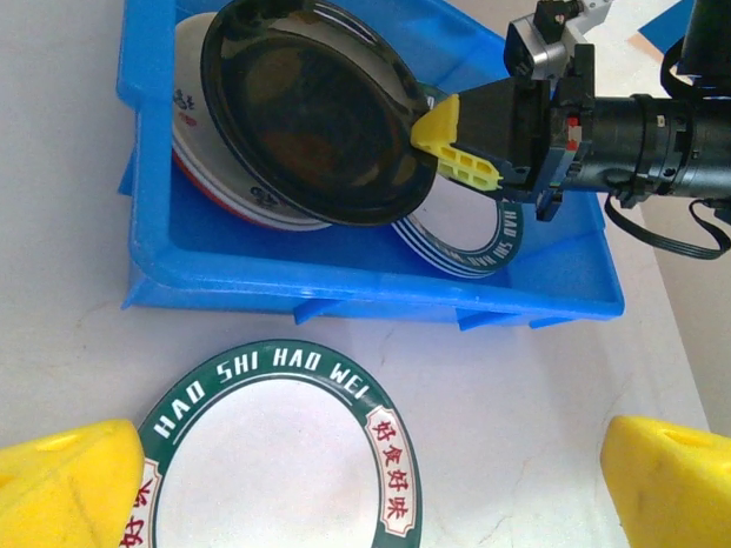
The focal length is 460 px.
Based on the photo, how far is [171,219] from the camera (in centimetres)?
26.7

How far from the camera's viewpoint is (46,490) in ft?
0.225

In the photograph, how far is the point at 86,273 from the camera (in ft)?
0.771

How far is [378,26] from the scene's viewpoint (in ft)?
1.143

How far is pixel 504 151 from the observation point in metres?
0.264

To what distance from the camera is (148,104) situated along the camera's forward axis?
0.598 ft

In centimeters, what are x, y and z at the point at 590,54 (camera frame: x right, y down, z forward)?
(12.2, -11.9, 24.7)

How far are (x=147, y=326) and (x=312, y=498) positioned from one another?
0.437 feet

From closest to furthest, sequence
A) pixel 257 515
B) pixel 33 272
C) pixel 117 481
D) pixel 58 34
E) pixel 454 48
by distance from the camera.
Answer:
pixel 117 481 → pixel 33 272 → pixel 257 515 → pixel 58 34 → pixel 454 48

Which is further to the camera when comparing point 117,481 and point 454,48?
point 454,48

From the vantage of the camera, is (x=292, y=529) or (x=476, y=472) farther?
(x=476, y=472)

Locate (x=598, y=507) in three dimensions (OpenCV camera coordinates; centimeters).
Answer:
(21.5, 21.5, 42.5)

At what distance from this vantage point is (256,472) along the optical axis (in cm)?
25.0

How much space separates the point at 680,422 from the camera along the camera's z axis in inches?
22.78

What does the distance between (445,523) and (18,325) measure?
0.283 m

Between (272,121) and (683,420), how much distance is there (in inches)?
24.42

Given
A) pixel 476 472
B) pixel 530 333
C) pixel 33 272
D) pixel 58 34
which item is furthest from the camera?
pixel 530 333

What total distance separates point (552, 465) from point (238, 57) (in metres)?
0.401

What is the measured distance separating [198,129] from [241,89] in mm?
47

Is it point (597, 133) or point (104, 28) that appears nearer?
point (597, 133)

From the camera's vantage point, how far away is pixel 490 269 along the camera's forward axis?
378 mm

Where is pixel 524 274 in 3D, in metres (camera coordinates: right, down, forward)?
(0.148, 0.000, 0.432)

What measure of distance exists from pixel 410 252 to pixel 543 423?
0.657 feet
